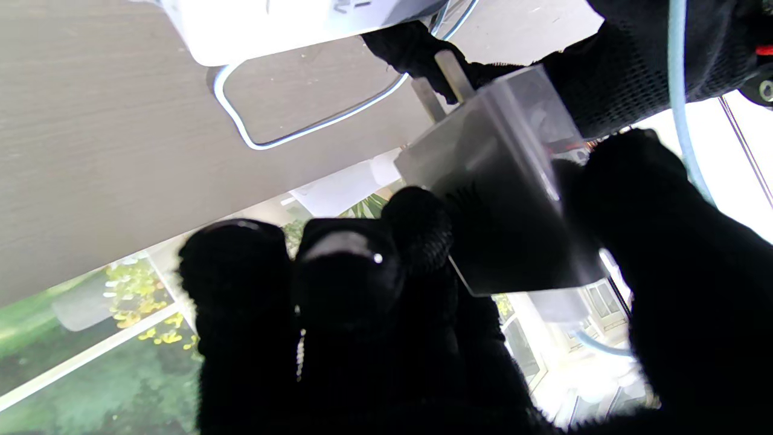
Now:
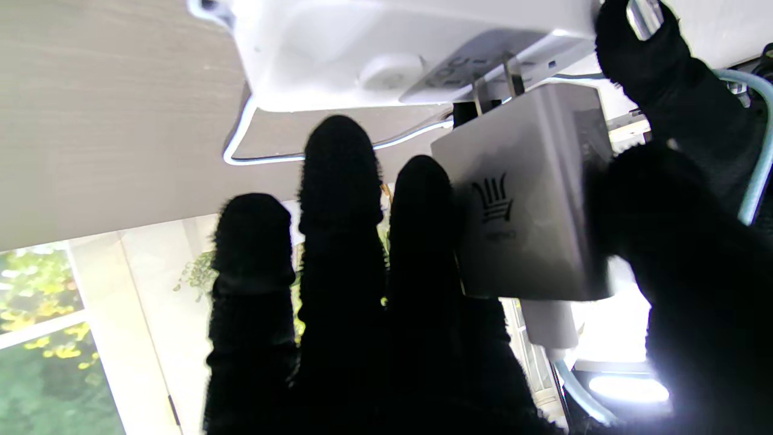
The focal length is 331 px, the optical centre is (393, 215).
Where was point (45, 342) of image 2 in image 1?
[153, 333]
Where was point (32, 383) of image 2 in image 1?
[152, 365]
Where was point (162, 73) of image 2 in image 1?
[150, 64]
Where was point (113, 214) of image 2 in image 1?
[170, 216]
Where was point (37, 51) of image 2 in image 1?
[55, 66]
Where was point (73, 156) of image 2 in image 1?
[117, 160]
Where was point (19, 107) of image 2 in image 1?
[61, 121]
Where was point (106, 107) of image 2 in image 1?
[122, 107]
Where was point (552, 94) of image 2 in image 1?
moved
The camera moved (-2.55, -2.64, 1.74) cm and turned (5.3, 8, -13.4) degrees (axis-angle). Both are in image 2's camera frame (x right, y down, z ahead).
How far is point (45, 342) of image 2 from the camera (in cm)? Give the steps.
In image 1: (153, 333)
Lens distortion: too large to triangulate
Depth by eye ≈ 31.0 cm
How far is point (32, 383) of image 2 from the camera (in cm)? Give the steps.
In image 1: (152, 365)
Lens distortion: too large to triangulate
Depth by eye ≈ 30.0 cm
